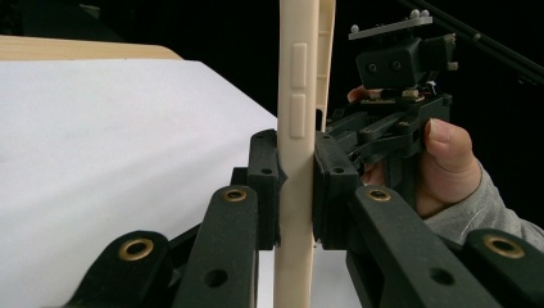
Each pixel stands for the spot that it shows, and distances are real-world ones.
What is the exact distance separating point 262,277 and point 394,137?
177 millimetres

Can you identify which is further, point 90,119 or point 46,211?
point 90,119

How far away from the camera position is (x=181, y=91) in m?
0.459

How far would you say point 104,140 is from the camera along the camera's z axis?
29.2 cm

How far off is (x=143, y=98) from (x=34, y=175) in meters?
0.189

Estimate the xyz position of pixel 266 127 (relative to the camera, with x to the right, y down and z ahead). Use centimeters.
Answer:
(-0.8, -4.8, 51.9)

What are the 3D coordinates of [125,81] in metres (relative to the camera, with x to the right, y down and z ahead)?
(-0.208, -0.103, 0.395)

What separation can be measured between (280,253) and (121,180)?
0.719 feet

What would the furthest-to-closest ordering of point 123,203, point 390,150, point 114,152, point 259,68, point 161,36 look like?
point 161,36 > point 259,68 > point 114,152 > point 123,203 > point 390,150

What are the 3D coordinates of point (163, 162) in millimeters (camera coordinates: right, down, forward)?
(-120, 10, 312)

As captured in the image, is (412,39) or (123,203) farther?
(123,203)

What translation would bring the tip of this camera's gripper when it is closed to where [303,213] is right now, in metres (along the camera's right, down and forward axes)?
(0.001, 0.014, -0.016)

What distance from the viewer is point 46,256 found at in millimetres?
186

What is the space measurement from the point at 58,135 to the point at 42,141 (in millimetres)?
16

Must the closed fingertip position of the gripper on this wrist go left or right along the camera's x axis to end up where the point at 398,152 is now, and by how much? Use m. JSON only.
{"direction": "right", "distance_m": 0.069}

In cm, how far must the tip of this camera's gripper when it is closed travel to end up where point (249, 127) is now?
37.8

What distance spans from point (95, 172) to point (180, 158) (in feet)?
0.306

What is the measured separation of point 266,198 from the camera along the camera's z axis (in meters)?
0.082

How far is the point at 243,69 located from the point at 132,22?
0.461 m

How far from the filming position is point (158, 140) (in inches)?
13.23

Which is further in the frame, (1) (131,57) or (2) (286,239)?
(1) (131,57)

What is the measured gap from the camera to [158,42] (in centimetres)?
118.7

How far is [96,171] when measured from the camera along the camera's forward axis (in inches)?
10.14

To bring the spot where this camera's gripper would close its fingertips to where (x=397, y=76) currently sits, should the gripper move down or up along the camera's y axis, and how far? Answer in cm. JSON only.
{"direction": "up", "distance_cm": 6.2}

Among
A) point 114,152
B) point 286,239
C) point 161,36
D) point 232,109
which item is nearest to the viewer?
point 286,239

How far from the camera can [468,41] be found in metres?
0.743

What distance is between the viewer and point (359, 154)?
0.164 metres
